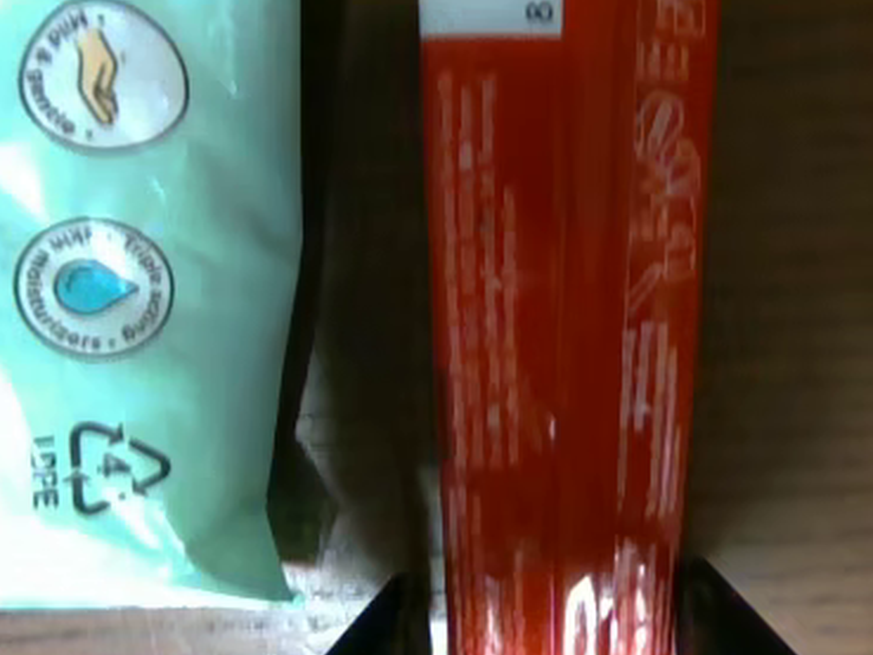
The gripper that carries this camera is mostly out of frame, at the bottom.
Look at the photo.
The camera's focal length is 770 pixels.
- Please report the up or down distance, in the wrist camera image, between the gripper's pointing line and the red packet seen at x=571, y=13. Answer in cm. No need to be exact. Answer in JSON. Use signs: + is down.
- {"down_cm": -7}
